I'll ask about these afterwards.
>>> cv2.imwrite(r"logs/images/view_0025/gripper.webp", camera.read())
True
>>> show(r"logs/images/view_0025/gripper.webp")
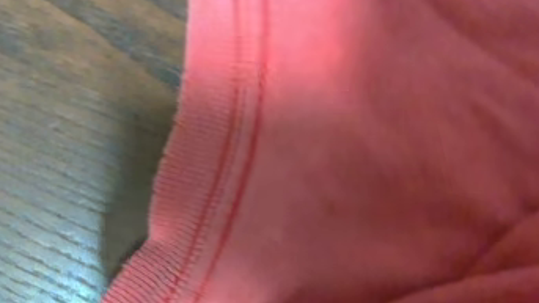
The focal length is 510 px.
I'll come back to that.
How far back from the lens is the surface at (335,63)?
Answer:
0.138m.
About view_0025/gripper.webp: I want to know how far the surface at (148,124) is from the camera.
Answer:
0.135m.
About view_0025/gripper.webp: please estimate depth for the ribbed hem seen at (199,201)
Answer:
0.135m.
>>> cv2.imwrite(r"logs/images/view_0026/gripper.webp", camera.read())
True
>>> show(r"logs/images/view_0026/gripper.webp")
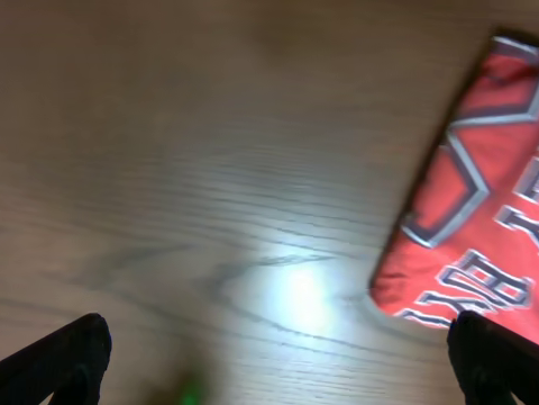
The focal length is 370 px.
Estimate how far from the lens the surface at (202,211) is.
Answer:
0.267m.
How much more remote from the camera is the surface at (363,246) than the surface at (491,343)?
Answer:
0.189m.
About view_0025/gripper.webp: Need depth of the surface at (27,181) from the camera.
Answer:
0.133m.
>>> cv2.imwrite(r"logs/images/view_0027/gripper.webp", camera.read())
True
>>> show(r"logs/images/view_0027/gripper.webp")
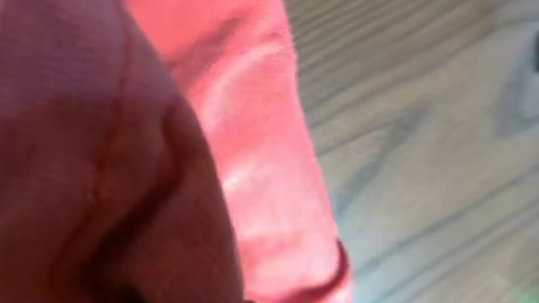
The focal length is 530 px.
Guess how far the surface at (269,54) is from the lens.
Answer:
0.167m.
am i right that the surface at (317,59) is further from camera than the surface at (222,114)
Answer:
Yes.
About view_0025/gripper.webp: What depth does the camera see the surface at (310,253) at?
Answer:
0.135m.
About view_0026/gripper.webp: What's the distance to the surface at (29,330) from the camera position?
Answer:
0.314m.
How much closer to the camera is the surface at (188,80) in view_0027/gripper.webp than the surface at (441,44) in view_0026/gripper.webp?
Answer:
0.067m.
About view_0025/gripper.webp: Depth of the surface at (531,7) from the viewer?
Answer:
0.140m.
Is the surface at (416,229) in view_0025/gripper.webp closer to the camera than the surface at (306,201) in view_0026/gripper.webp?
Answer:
Yes.
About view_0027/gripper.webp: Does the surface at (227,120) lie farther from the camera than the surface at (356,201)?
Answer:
No.
